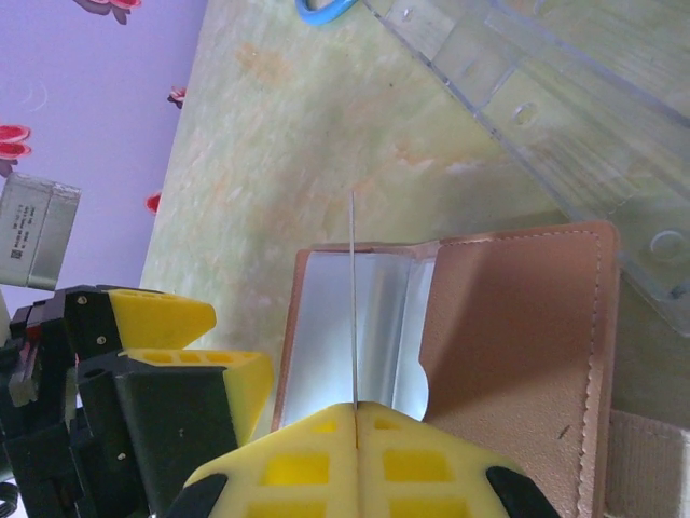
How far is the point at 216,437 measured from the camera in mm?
156

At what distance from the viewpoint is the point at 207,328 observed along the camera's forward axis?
0.888ft

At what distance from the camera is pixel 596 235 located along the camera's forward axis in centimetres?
9.2

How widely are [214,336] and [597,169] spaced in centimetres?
27.6

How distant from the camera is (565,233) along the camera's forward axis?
98mm

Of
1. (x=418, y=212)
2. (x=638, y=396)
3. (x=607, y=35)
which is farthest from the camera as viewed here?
(x=418, y=212)

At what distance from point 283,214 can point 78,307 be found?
0.420 feet

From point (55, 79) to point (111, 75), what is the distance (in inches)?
2.82

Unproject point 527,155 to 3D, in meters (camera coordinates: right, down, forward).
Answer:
(0.058, -0.033, 0.135)

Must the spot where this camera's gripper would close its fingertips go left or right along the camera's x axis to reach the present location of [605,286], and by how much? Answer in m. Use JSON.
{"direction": "right", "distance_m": 0.053}

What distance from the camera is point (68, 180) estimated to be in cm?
58.3

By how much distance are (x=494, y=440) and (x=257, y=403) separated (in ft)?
0.34

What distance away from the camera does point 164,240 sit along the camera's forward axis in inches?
20.15

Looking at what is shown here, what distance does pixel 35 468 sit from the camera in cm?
14.2

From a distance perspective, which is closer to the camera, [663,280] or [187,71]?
[663,280]

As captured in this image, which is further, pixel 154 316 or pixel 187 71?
pixel 187 71

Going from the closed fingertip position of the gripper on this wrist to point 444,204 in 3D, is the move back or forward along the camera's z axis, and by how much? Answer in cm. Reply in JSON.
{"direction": "forward", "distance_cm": 6.6}

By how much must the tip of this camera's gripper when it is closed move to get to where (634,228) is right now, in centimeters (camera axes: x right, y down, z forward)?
(7.1, -4.4, 1.2)

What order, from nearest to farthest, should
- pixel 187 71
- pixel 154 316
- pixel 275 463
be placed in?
1. pixel 275 463
2. pixel 154 316
3. pixel 187 71

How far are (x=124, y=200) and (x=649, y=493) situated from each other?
68.2cm

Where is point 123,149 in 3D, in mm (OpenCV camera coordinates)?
(-336, -165, 623)

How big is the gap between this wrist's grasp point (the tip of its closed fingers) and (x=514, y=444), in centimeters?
3.9

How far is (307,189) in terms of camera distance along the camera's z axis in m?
0.25

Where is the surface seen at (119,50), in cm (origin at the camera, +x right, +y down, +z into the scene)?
(-34.0, -31.1, 61.6)

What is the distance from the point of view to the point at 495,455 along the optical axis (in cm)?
6.7

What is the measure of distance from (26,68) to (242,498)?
2.316 ft

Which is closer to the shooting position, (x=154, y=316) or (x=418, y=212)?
(x=418, y=212)
